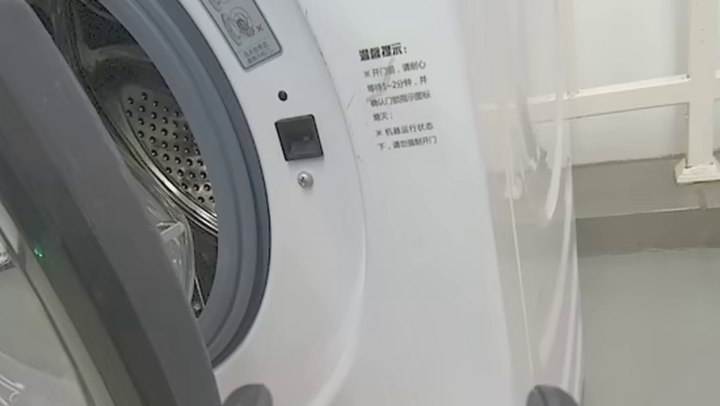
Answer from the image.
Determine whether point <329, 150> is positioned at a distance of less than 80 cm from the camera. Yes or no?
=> Yes
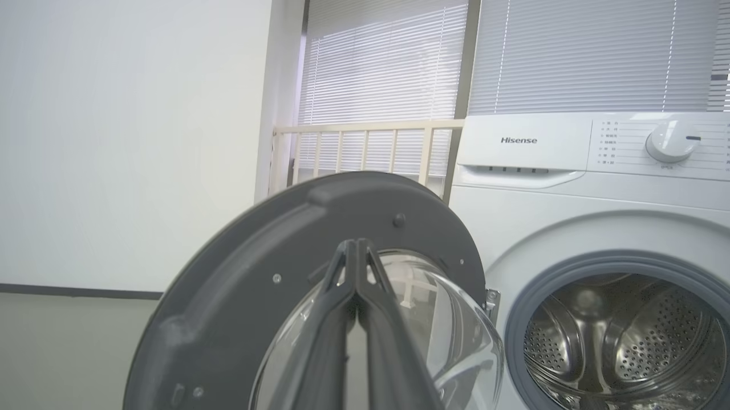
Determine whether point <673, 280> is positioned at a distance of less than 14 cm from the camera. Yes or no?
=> No
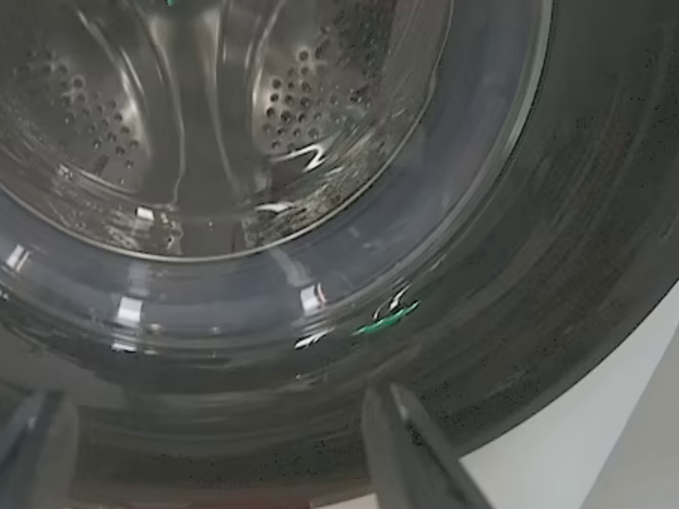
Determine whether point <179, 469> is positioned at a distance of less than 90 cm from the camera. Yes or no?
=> Yes
